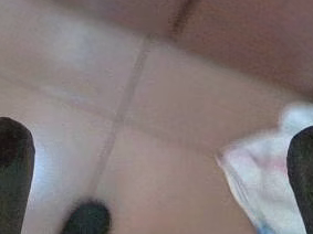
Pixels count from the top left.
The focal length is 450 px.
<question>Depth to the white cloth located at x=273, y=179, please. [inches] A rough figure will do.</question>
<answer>26 inches.</answer>
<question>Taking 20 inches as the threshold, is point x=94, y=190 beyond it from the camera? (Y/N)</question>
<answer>Y.</answer>
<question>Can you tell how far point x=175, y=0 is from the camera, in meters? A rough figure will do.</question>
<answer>0.50 meters.</answer>
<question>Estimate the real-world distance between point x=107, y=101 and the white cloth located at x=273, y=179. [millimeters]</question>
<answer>270 millimeters.</answer>
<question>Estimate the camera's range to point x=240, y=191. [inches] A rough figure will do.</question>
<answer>26 inches.</answer>
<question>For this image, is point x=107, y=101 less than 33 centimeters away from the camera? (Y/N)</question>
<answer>N.</answer>
